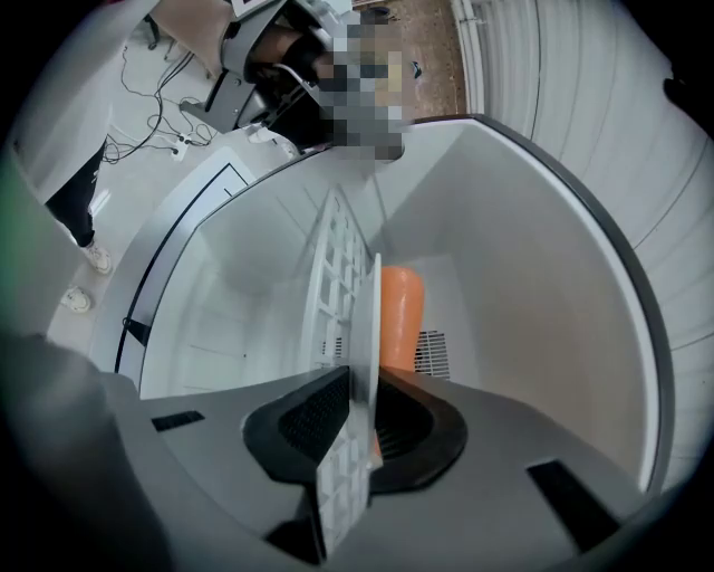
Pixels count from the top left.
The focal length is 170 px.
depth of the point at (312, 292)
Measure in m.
0.119 m
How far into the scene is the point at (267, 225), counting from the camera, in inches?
8.2 in
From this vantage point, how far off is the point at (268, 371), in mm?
263 mm
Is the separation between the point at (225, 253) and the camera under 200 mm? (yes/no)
no
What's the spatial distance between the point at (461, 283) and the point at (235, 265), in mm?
380 mm
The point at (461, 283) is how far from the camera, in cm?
23.6 cm
